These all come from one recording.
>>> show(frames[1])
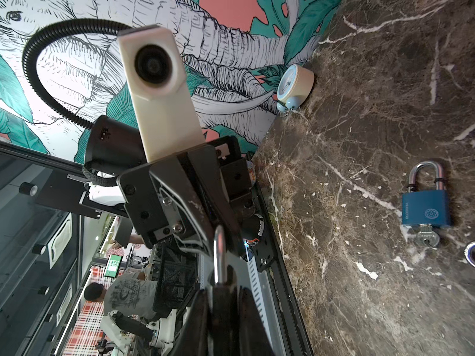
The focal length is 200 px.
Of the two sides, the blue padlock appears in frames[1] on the right.
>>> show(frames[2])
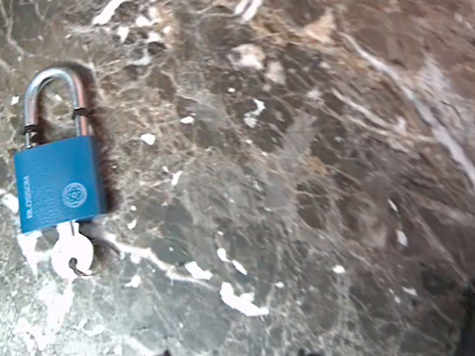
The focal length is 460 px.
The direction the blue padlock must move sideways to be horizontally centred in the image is right.
